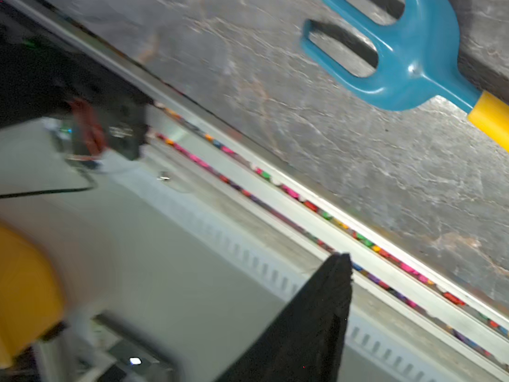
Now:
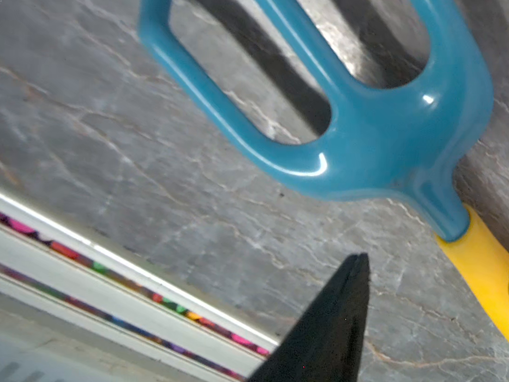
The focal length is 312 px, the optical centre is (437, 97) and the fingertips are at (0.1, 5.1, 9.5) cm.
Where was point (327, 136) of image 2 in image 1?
[379, 65]
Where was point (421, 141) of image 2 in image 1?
[416, 43]
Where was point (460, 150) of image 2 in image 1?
[448, 44]
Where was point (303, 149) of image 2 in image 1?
[371, 77]
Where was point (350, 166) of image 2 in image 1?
[395, 78]
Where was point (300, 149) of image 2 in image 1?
[369, 78]
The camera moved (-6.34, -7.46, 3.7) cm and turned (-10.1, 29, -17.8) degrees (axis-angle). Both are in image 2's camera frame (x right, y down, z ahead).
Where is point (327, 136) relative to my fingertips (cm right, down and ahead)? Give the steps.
Match in image 1: (379, 65)
Lens distortion: small
With the camera's turn undone = (379, 65) rotated by (10.1, -29, 17.8) degrees = (204, -61)
Shift in y = -61 - 136 = -197 px
Pixels from centre = -61 - 97 = -158 px
Depth = (focal length · move down - pixels from centre · move ahead) / shift = (312 · (-7.46) - (-158) · 3.7) / (-197) = (-2327.52 - (-584.6)) / (-197) = -1742.92 / (-197) = 8.8 cm
Right of the camera = (x - centre x) · depth / focal length = (327 - 437) · 8.8 / 312 = -3.1 cm
Down from the camera = (y - centre y) · depth / focal length = (136 - 97) · 8.8 / 312 = 1.1 cm
Offset = (right, down, depth) - fingertips = (-3.1, 1.1, 8.8) - (0.1, 5.1, 9.5) = (-3.2, -4.0, -0.7) cm
Between the fingers? no
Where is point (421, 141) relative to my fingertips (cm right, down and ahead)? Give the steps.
Match in image 1: (416, 43)
Lens distortion: small
With the camera's turn undone = (416, 43) rotated by (10.1, -29, 17.8) degrees = (266, -65)
Shift in y = -65 - 141 = -206 px
Pixels from centre = -65 - 97 = -162 px
Depth = (focal length · move down - pixels from centre · move ahead) / shift = (312 · (-7.46) - (-162) · 3.7) / (-206) = (-2327.52 - (-599.4)) / (-206) = -1728.12 / (-206) = 8.4 cm
Right of the camera = (x - centre x) · depth / focal length = (421 - 437) · 8.4 / 312 = -0.4 cm
Down from the camera = (y - centre y) · depth / focal length = (141 - 97) · 8.4 / 312 = 1.2 cm
Offset = (right, down, depth) - fingertips = (-0.4, 1.2, 8.4) - (0.1, 5.1, 9.5) = (-0.5, -3.9, -1.1) cm
Between the fingers? no
